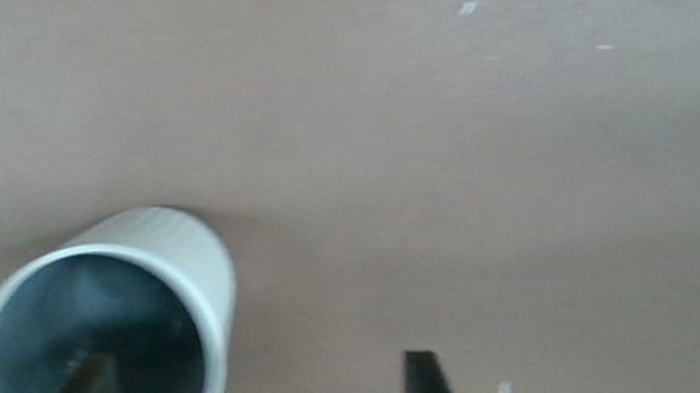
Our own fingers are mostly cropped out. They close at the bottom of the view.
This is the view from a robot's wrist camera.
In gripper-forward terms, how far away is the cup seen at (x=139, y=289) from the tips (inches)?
The gripper's remaining advance to be level with the cup seen at (x=139, y=289) is 5.1 inches.

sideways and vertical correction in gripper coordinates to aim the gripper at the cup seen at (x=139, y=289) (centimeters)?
To center the cup seen at (x=139, y=289) on the tool axis, the gripper moves 6.2 centimeters left and 2.3 centimeters down.

